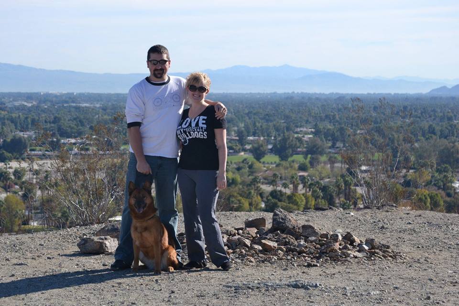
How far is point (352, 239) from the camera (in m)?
7.70
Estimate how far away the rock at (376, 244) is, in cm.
748.0
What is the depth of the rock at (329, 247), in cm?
715.6
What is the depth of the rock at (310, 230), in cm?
777.7
